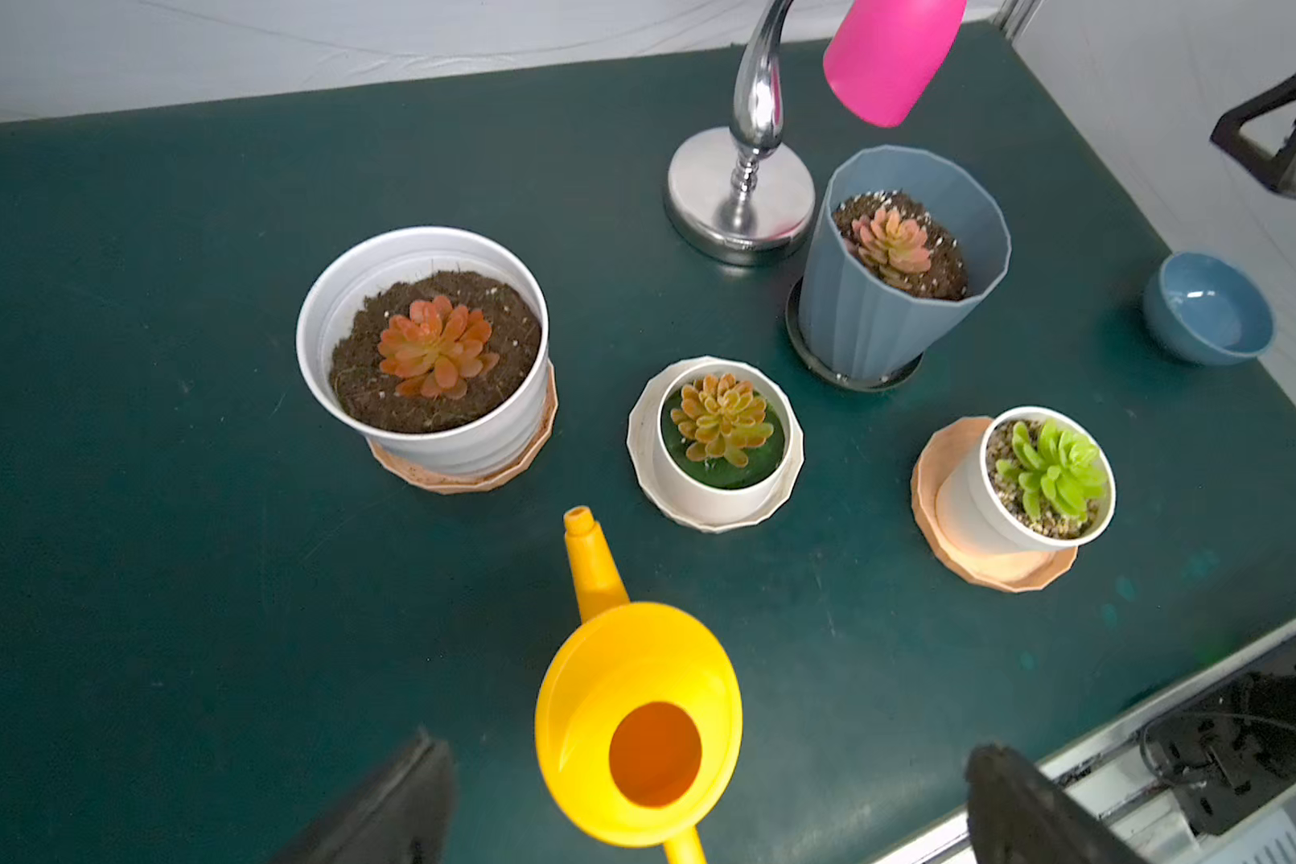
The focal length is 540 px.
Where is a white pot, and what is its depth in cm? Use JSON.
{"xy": [479, 447], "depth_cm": 30.7}
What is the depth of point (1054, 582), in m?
0.42
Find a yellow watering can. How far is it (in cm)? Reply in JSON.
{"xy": [639, 718], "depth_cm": 25.0}
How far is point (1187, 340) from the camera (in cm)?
49.5
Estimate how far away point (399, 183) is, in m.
0.48
